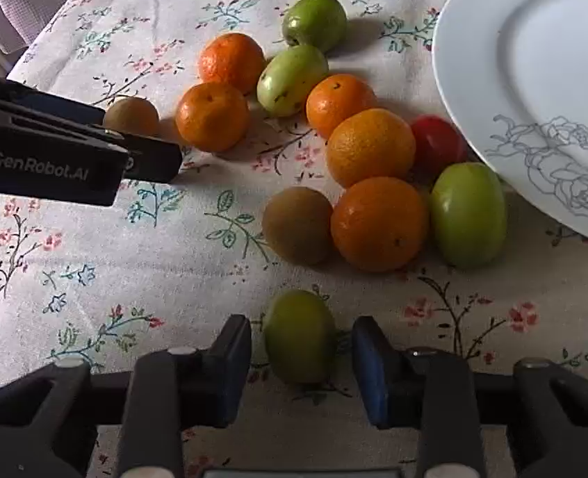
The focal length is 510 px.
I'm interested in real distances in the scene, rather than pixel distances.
Between the spot at pixel (582, 290) and the spot at pixel (77, 351), the distance is 19cm.
The spot at pixel (582, 290) appears at a camera distance of 16cm.
Relative to the camera, the spot at pixel (270, 413) is deeper than the spot at pixel (449, 427) by 10cm.
The estimated depth of the spot at pixel (551, 149) from the camera is 18cm.
Between the spot at pixel (77, 351) and the spot at pixel (227, 144), the one more in the foreground is the spot at pixel (77, 351).
